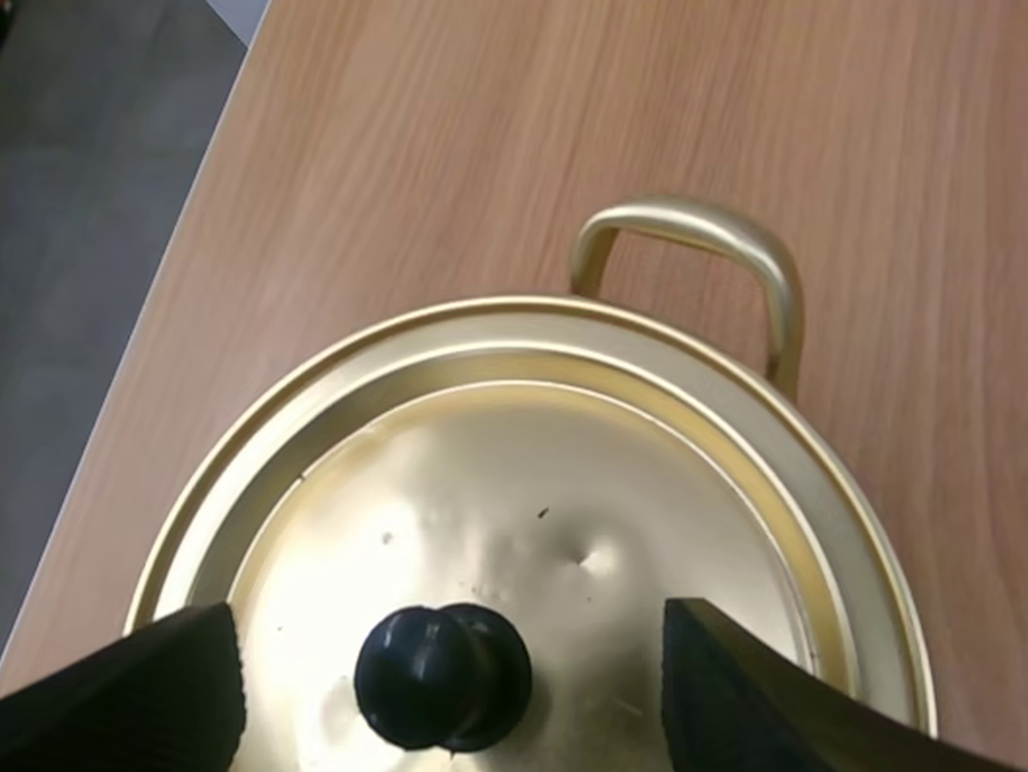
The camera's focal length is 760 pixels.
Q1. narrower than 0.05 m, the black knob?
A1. Yes.

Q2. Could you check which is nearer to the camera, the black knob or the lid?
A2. The black knob.

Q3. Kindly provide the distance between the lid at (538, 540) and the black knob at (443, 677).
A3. Approx. 0.040 m.

